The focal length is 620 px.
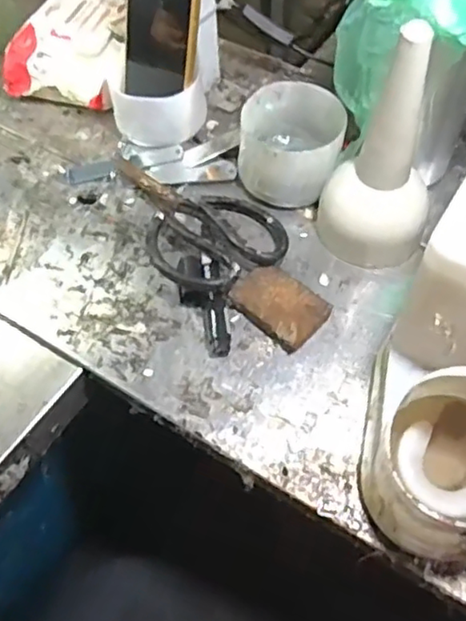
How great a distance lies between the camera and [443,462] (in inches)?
16.00

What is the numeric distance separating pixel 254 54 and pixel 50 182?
0.263 metres

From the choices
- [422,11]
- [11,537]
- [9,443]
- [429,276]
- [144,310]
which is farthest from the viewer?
[11,537]

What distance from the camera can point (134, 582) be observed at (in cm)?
62.8

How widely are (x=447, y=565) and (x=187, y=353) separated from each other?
227mm

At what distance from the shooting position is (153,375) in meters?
0.464

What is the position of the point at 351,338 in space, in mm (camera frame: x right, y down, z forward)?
(91, 21, 475)

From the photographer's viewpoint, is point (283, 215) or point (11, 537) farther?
point (11, 537)

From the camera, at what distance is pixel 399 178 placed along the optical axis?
46.4 centimetres

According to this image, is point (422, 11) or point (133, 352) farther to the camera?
point (133, 352)

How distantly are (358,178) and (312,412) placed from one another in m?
0.184

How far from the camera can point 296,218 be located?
21.32 inches

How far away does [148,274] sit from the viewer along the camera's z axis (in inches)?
20.17

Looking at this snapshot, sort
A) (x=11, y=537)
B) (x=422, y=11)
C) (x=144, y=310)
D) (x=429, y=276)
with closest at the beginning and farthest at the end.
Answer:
1. (x=429, y=276)
2. (x=422, y=11)
3. (x=144, y=310)
4. (x=11, y=537)

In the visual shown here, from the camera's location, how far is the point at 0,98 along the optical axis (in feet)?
2.140

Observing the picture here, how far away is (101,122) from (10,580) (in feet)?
1.560

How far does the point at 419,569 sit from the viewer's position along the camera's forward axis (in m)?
0.389

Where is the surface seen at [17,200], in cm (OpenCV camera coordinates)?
(-19.5, -10.0, 57.2)

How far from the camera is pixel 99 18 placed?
64.0 centimetres

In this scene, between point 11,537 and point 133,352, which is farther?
point 11,537

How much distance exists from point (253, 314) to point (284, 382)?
0.058m

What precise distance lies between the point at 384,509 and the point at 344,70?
0.344 m

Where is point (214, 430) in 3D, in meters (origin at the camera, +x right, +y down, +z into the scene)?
(-0.012, 0.084, 0.441)
